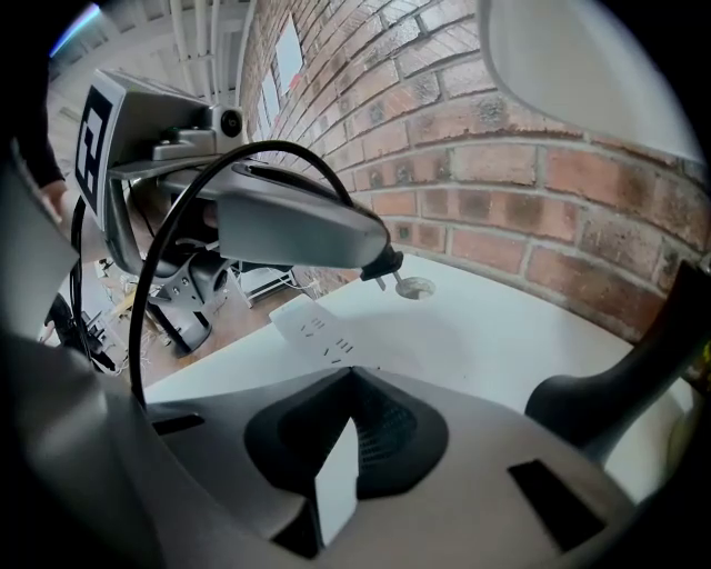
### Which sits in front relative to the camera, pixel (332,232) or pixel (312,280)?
pixel (332,232)

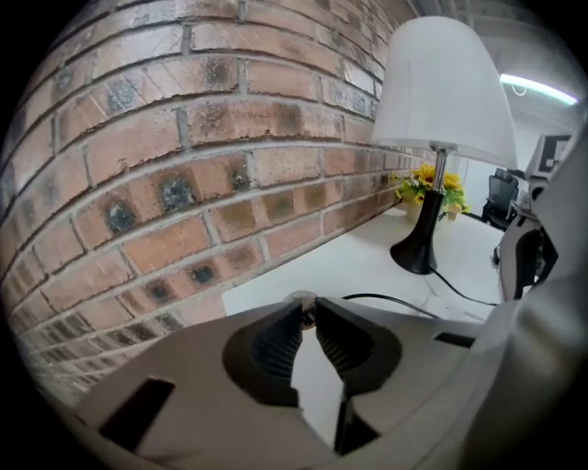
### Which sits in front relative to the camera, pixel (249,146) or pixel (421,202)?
pixel (249,146)

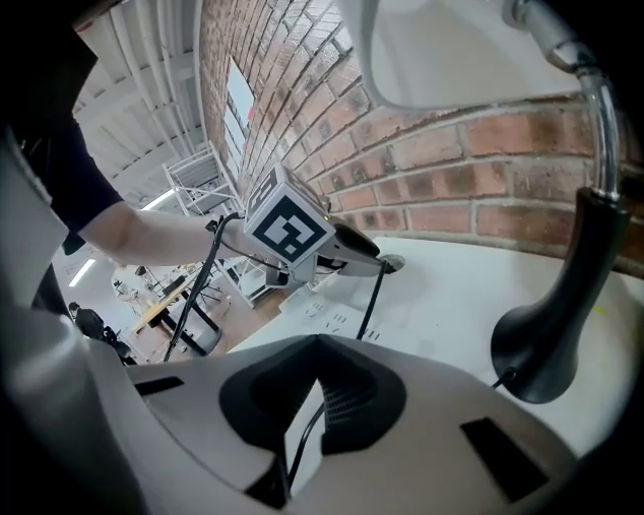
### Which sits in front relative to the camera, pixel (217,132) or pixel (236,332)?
pixel (217,132)

